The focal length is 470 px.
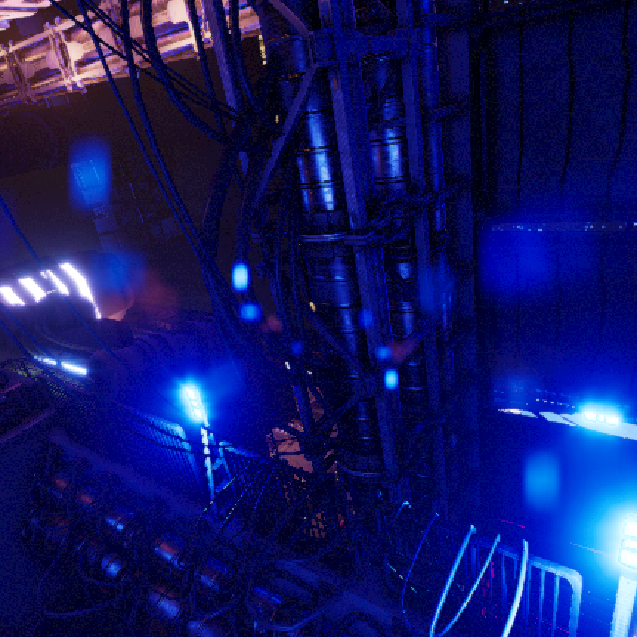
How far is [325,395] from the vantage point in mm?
8840

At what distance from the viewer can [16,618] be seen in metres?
14.7

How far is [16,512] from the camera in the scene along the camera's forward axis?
14.4 m

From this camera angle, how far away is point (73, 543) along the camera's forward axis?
12.9 meters

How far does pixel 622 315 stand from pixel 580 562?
7.96 meters

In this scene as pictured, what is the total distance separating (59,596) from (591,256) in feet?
67.1

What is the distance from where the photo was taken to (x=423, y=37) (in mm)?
8520

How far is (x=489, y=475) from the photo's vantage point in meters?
13.8

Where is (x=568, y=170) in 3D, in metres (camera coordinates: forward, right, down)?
(9.65, 5.10, -2.99)

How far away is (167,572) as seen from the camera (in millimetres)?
10872

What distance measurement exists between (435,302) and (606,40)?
559 cm

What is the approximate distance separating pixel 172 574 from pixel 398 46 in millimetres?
11594

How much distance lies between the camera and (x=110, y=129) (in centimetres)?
7994

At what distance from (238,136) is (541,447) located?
11.3 metres

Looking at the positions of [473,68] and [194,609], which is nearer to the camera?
[194,609]

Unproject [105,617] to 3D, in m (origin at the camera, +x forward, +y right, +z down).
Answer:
(18.30, -8.34, 11.76)

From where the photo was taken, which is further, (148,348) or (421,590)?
(148,348)

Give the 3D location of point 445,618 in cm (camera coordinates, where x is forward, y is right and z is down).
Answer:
(741, 206, 485)

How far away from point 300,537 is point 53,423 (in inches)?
392

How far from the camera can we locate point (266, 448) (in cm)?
3081

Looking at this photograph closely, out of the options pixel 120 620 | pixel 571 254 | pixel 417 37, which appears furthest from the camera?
pixel 120 620

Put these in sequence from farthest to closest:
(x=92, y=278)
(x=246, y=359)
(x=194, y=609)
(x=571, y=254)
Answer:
(x=92, y=278) → (x=246, y=359) → (x=571, y=254) → (x=194, y=609)

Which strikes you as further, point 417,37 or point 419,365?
point 419,365
